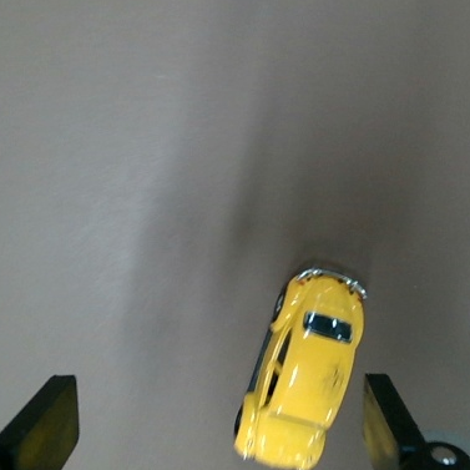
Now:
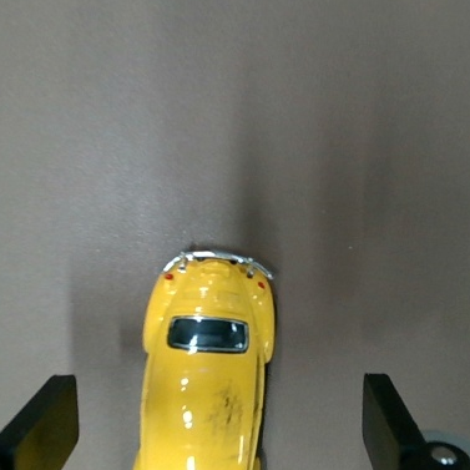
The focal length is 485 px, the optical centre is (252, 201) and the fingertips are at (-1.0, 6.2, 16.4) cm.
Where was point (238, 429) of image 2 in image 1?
[338, 391]
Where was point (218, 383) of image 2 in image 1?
[332, 359]
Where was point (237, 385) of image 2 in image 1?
[343, 363]
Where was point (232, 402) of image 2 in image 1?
[339, 373]
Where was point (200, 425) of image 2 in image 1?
[316, 383]
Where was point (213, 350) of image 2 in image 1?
[329, 337]
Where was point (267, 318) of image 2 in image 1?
[360, 323]
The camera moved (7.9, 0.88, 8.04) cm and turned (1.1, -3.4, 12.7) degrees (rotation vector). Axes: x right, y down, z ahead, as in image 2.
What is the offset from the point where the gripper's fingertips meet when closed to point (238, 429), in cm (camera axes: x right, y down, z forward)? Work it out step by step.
Match in image 1: (338, 391)
Lens distortion: small
With the camera's turn undone = (338, 391) rotated by (-1.1, 3.4, -12.7) degrees = (410, 377)
Parallax in x = 410 − 238 = 172 px
Pixels from centre = 410 − 252 = 158 px
Depth = (focal length × move right − pixels from centre × move ahead) ÷ parallax = (485 × 7.9 − 158 × 8.04) ÷ 172 = (3831.5 − 1270.32) ÷ 172 = 2561.18 ÷ 172 = 14.9 cm
Right of the camera = (x − centre x) × depth ÷ focal length = (238 − 252) × 14.9 ÷ 485 = -0.4 cm
Down from the camera = (y − centre y) × depth ÷ focal length = (429 − 201) × 14.9 ÷ 485 = 7.0 cm
Offset = (right, down, depth) − fingertips = (-0.4, 7.0, 14.9) − (-1.0, 6.2, 16.4) = (0.6, 0.8, -1.5) cm
Is that point where the fingertips would close? yes
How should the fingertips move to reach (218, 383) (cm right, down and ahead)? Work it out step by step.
Match in image 1: (332, 359)
Lens distortion: small
With the camera's turn undone = (332, 359) rotated by (-1.1, 3.4, -12.7) degrees = (397, 346)
Parallax in x = 397 − 218 = 179 px
Pixels from centre = 397 − 252 = 145 px
Depth = (focal length × move right − pixels from centre × move ahead) ÷ parallax = (485 × 7.9 − 145 × 8.04) ÷ 179 = (3831.5 − 1165.8) ÷ 179 = 2665.7 ÷ 179 = 14.9 cm
Right of the camera = (x − centre x) × depth ÷ focal length = (218 − 252) × 14.9 ÷ 485 = -1.0 cm
Down from the camera = (y − centre y) × depth ÷ focal length = (383 − 201) × 14.9 ÷ 485 = 5.6 cm
Offset = (right, down, depth) − fingertips = (-1.0, 5.6, 14.9) − (-1.0, 6.2, 16.4) = (0.0, -0.6, -1.5) cm
Is that point where the fingertips would close? yes
